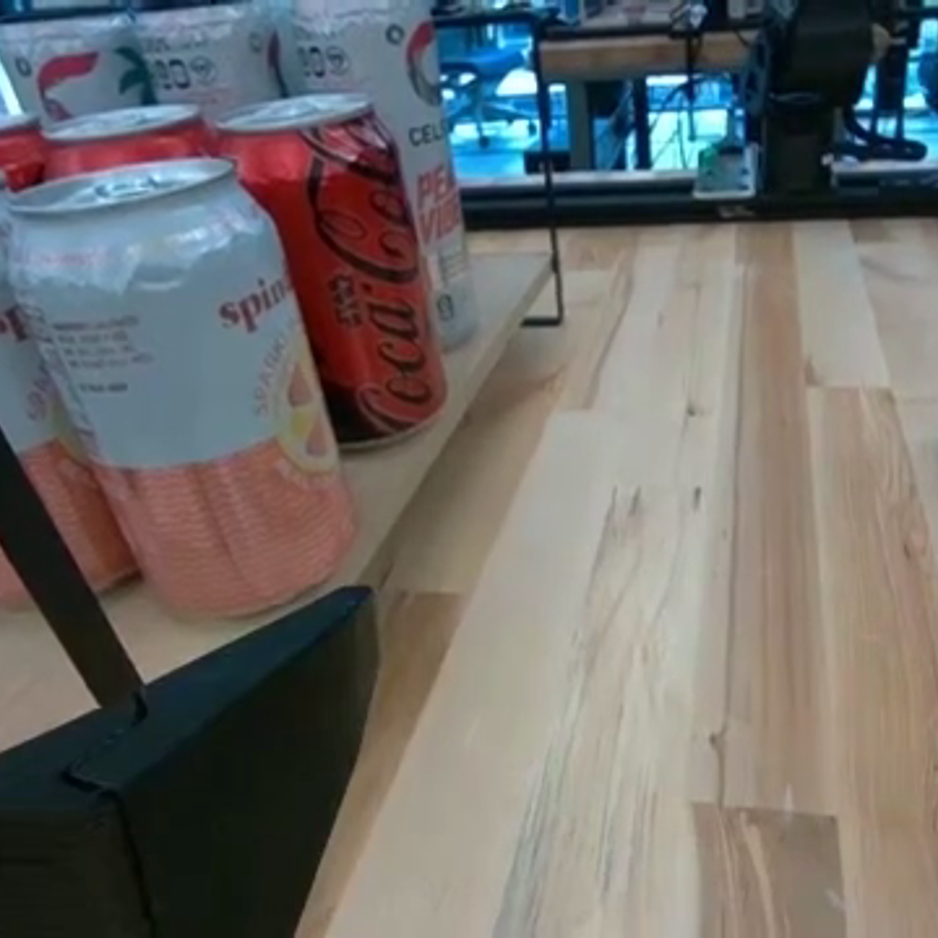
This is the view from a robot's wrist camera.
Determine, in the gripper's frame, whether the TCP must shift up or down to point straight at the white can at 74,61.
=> up
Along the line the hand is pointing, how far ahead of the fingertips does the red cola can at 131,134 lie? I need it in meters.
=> about 0.206 m
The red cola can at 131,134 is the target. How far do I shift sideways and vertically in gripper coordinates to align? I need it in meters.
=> left: 0.166 m / up: 0.069 m
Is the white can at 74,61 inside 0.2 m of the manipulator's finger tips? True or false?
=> false
